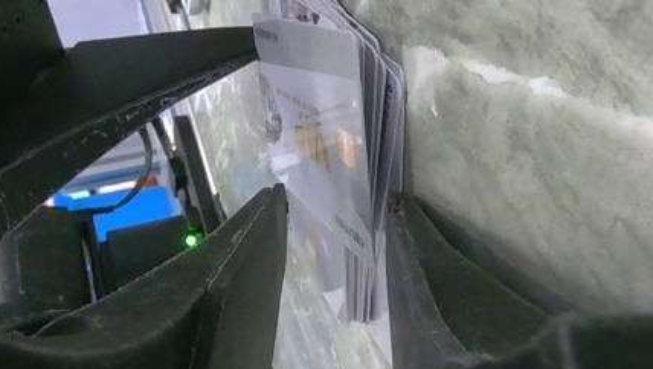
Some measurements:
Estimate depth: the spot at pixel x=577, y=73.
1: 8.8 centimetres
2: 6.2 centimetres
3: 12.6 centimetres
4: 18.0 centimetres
1: 8.8 centimetres
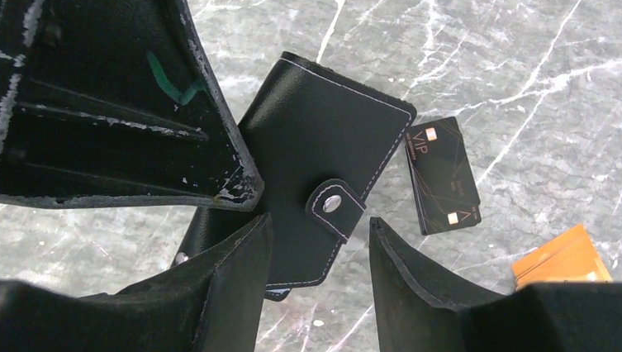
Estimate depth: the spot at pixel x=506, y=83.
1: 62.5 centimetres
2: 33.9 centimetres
2: 33.9 centimetres
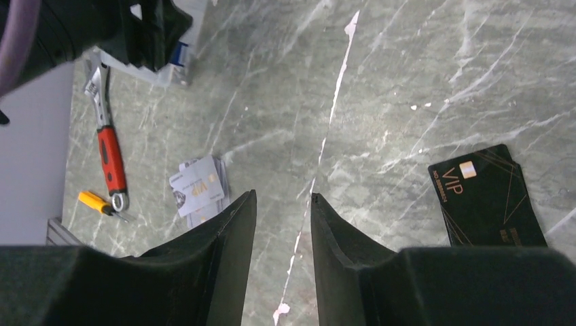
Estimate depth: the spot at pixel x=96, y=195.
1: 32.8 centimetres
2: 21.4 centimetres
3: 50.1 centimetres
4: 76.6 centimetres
3: 50.1 centimetres
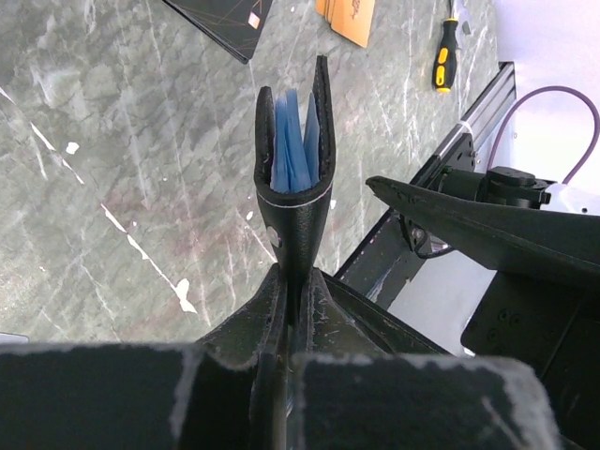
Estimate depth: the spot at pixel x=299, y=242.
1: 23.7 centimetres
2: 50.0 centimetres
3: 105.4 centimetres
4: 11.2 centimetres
4: 11.2 centimetres
